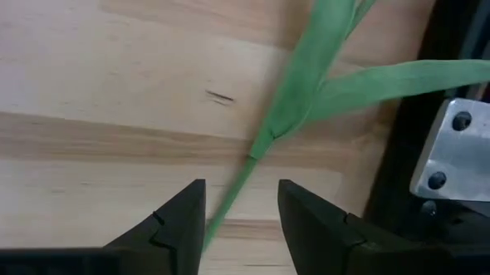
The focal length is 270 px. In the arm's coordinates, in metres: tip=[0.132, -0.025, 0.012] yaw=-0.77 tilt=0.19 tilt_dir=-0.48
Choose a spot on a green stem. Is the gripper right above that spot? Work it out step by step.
Green stem: at (213, 224)
Spot straight below the gripper: (230, 161)
Gap right in the picture: about -0.008 m
Gap up in the picture: about -0.037 m
Picture right, in the arm's axes = (cos(yaw), sin(yaw)) = (cos(-0.77), sin(-0.77)) = (0.718, -0.696)
Picture up, in the arm's axes = (-sin(yaw), cos(yaw)) = (0.696, 0.718)
Move = gap right * picture right + gap up * picture up = -0.008 * (0.718, -0.696) + (-0.037) * (0.696, 0.718) = (-0.031, -0.021) m
Goal = tip + move = (0.132, -0.025) + (-0.031, -0.021) = (0.101, -0.046) m
Length of the move = sqrt((-0.031)^2 + (-0.021)^2) = 0.037 m
Lined up (within 0.02 m)? 0.037 >= 0.02, so no
